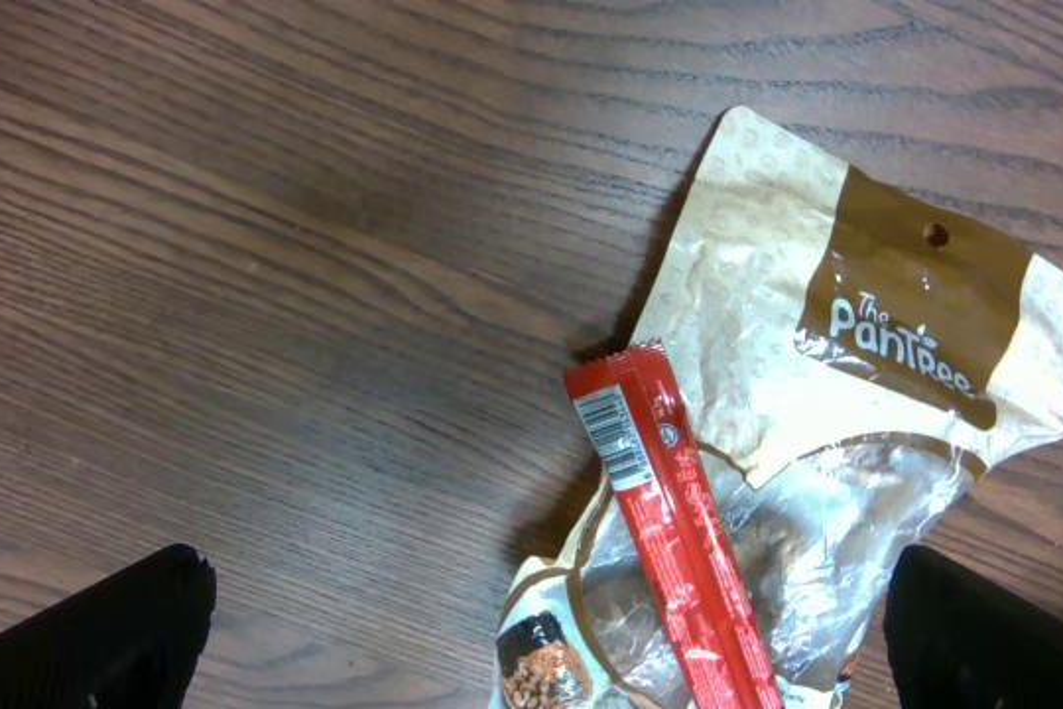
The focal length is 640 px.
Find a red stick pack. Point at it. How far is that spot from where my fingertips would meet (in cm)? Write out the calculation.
Where the fingertips would meet: pixel (532, 582), depth ≈ 9.5 cm
Red stick pack: pixel (625, 392), depth ≈ 20.2 cm
Ahead = object depth − fingertip depth = 20.2 − 9.5 = 10.7 cm
Right of the fingertips ≈ 2.8 cm
Down from the fingertips ≈ -2.2 cm
Distance = √(ahead² + right² + down²) = √(10.7² + 2.8² + (-2.2)²) = 11.3 cm
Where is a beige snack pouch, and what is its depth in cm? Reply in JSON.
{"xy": [886, 345], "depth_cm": 19.2}
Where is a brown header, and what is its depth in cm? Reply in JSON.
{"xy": [914, 302], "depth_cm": 19.3}
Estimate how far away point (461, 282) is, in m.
0.210
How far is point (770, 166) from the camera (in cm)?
19.6
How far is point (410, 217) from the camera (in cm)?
20.5
